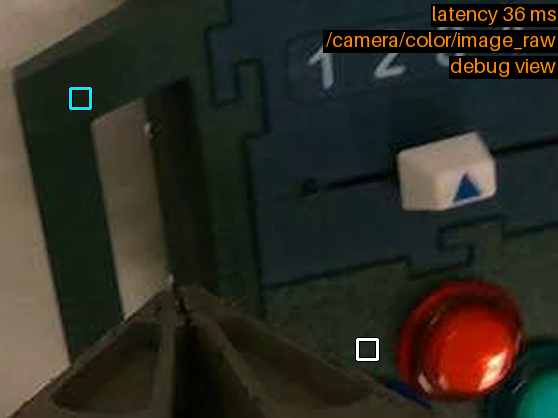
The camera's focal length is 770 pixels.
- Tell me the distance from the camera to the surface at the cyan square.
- 16.5 centimeters
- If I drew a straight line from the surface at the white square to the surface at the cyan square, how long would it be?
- 10.1 centimeters
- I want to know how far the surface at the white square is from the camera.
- 21.0 centimeters
